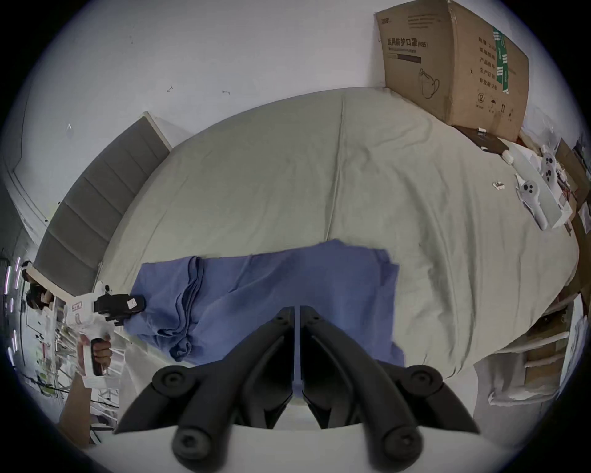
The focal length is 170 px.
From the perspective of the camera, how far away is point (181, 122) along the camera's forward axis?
854 millimetres

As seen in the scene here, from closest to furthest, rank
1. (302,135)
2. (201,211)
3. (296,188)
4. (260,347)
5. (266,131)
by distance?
(260,347)
(296,188)
(201,211)
(302,135)
(266,131)

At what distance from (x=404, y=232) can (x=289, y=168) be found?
0.26 metres

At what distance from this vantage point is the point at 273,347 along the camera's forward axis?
2.50 inches

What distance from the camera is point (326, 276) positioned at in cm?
20.4

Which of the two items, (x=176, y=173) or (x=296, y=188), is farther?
(x=176, y=173)

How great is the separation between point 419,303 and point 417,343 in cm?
4.8

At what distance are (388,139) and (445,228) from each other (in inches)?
10.54

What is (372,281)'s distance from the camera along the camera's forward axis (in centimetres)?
18.7

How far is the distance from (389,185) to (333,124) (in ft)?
1.00

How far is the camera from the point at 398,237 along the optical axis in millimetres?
215

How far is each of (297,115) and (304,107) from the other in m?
0.10

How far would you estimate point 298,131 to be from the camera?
1.503 feet

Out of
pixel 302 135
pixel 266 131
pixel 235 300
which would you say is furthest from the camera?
pixel 266 131

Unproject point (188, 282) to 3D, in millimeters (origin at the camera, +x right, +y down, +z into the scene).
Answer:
(-174, 75, 245)

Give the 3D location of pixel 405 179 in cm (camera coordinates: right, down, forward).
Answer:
(19.9, -10.3, 26.5)

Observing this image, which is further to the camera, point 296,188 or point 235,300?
point 296,188

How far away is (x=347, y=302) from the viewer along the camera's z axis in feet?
0.59

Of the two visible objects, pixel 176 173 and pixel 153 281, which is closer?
pixel 153 281

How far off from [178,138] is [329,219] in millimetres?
1328

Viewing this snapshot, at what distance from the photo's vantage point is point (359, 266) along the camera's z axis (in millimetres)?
201

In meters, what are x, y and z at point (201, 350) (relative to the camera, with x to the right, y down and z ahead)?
(-0.129, 0.155, 0.183)

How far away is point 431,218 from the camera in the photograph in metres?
0.21
